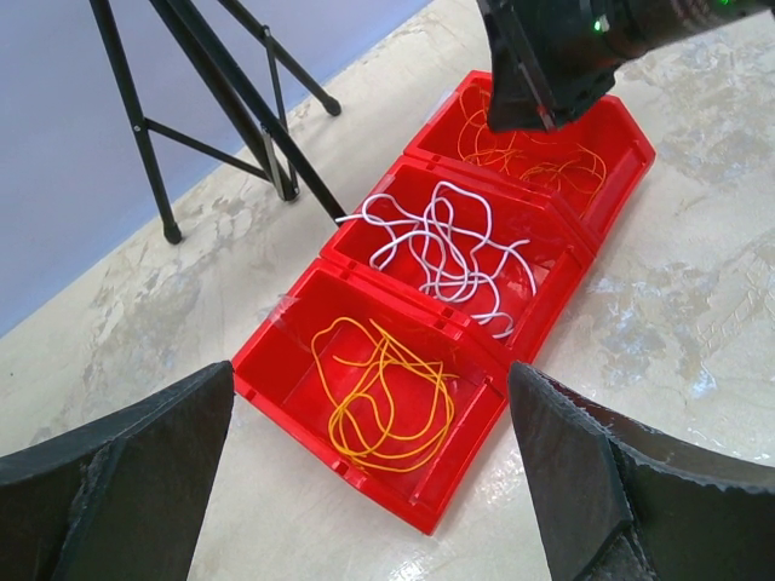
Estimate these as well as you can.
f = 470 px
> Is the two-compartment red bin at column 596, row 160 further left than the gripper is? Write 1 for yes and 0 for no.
0
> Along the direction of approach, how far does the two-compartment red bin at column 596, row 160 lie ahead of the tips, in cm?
About 29.2cm.
